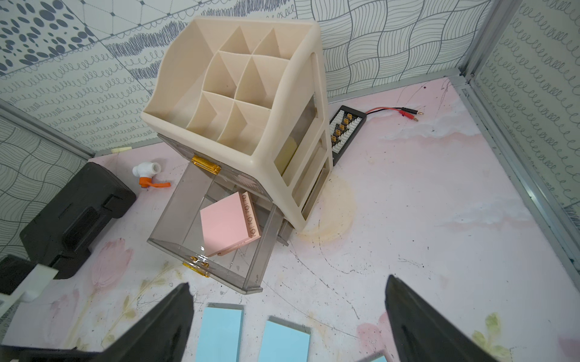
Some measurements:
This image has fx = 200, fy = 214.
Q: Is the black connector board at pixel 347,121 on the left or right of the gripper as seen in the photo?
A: The black connector board at pixel 347,121 is positioned to the gripper's right.
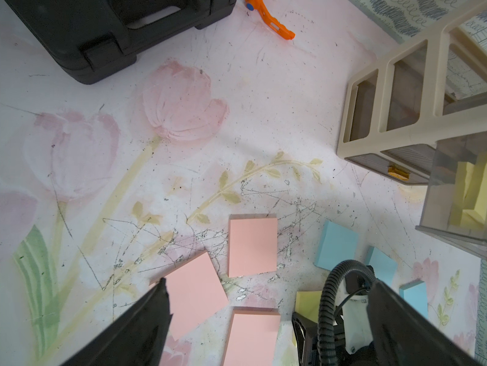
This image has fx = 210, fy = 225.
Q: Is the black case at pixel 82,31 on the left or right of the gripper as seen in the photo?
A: The black case at pixel 82,31 is positioned to the gripper's left.
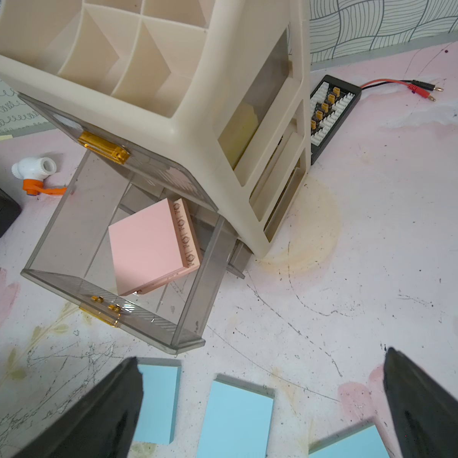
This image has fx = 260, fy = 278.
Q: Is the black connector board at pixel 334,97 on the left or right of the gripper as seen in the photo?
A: The black connector board at pixel 334,97 is positioned to the gripper's right.
